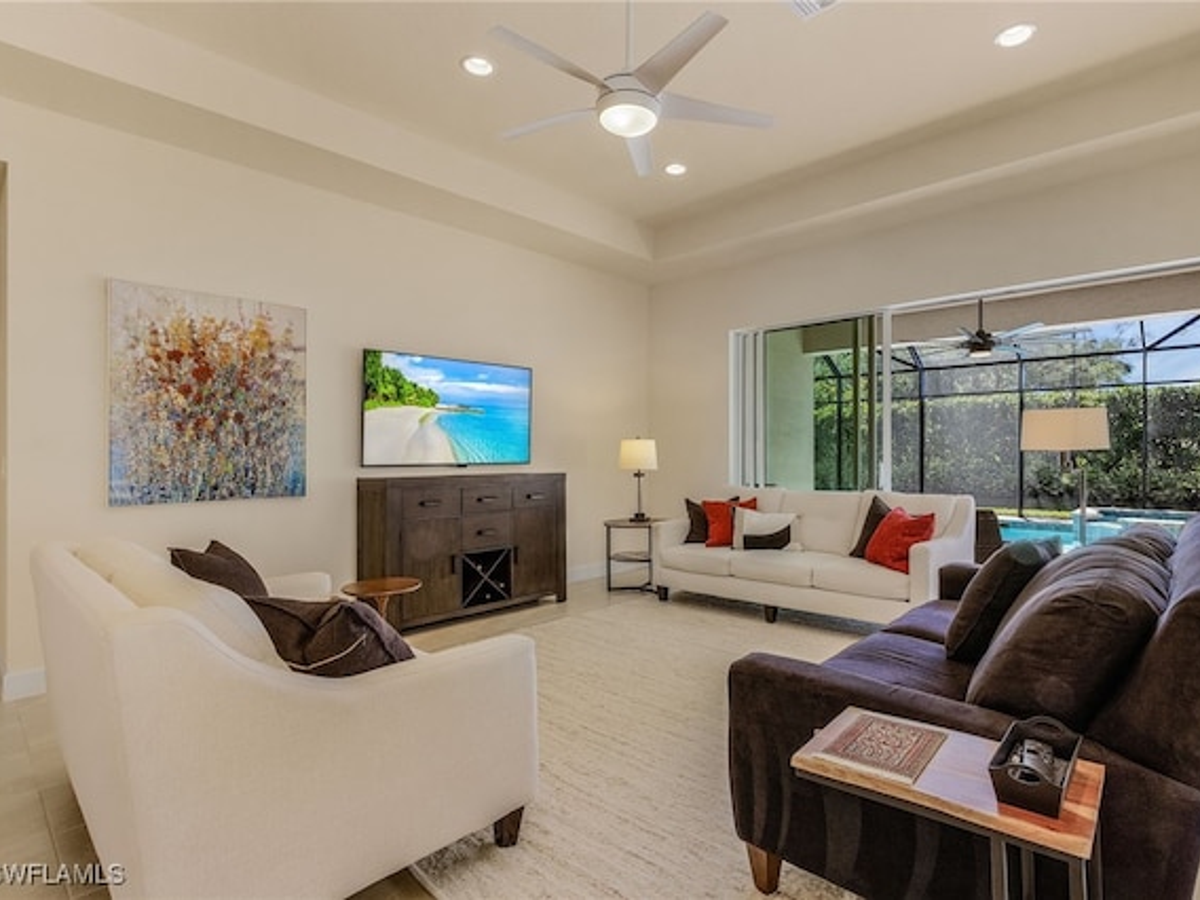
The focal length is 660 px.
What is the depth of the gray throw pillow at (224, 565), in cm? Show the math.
Edges: (169, 549), (267, 589)
True span ≈ 36.4 cm
Span in pixels = sqrt((267 - 169)^2 + (589 - 549)^2) = 106 px
Depth = focal length * true span / span in pixels = 660 * 36.4 / 106 = 226.6 cm
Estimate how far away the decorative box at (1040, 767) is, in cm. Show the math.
Edges: (1047, 717), (1020, 809)
True span ≈ 16.1 cm
Span in pixels = sqrt((1047 - 1020)^2 + (809 - 717)^2) = 96 px
Depth = focal length * true span / span in pixels = 660 * 16.1 / 96 = 110.7 cm
